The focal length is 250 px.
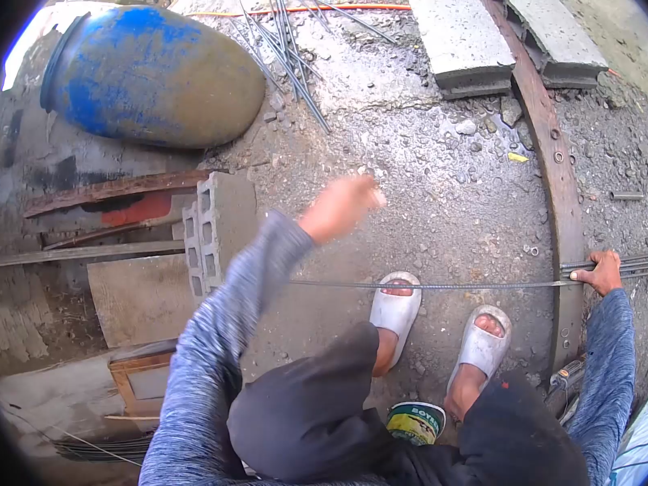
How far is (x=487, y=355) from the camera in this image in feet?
1.39

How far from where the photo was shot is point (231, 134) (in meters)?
0.86

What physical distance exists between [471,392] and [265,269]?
0.47 meters

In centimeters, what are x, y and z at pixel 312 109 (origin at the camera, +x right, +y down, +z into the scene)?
(-4.2, -43.1, 72.5)

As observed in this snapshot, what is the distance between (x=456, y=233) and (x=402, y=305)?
8.62 inches

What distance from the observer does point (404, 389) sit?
611 mm

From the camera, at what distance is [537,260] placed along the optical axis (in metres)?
0.41

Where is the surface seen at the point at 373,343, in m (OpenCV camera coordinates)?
(0.081, 0.170, 0.391)

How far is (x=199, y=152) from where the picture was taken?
1062 mm

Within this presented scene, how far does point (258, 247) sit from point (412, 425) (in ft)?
1.86

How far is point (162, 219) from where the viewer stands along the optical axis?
34.00 inches

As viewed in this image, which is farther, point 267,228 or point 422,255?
point 422,255

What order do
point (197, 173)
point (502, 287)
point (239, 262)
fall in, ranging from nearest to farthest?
point (239, 262)
point (502, 287)
point (197, 173)

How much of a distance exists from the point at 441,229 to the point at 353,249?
25.1 cm

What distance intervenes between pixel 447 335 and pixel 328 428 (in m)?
0.49

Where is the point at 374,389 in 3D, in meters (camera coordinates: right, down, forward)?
(0.152, 0.465, 0.678)

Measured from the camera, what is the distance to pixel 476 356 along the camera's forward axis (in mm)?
438

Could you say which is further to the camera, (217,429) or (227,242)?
(227,242)

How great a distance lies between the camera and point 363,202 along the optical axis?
374mm

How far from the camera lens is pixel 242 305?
0.31 meters

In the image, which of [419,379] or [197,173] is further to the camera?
[197,173]

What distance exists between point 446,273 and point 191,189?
934mm

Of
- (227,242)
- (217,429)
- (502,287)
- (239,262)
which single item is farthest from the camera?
(227,242)
